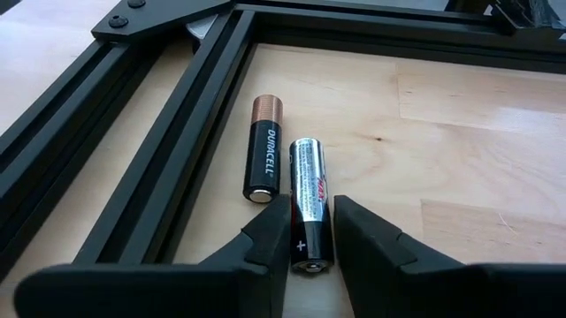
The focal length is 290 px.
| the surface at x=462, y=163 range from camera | 118 mm |
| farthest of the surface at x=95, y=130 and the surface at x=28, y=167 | The surface at x=95, y=130 |
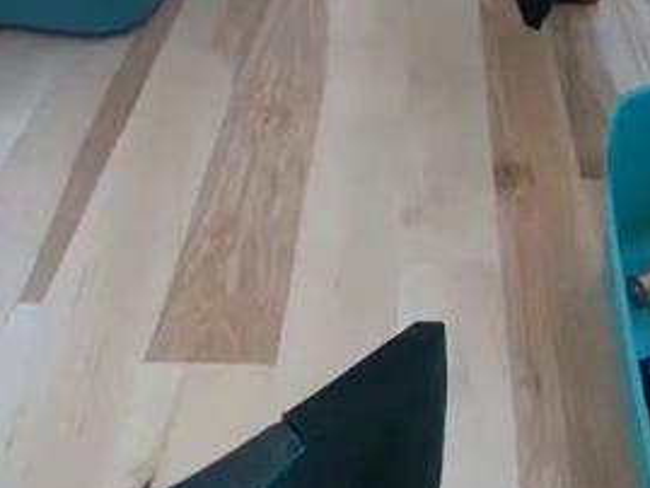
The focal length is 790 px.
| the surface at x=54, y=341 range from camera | 314 mm |
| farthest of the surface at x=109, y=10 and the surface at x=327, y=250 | The surface at x=109, y=10 |
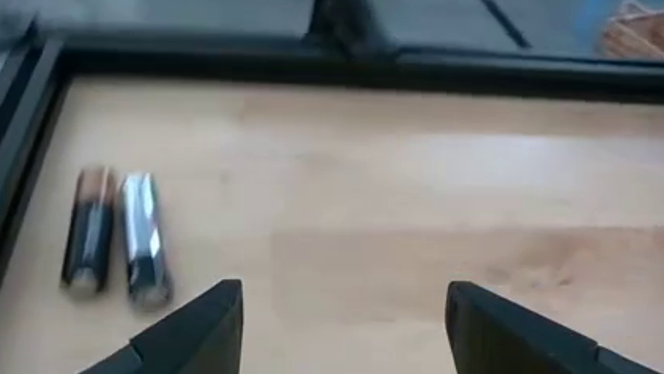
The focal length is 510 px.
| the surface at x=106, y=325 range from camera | 155 mm |
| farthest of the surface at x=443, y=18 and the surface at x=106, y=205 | The surface at x=443, y=18 |
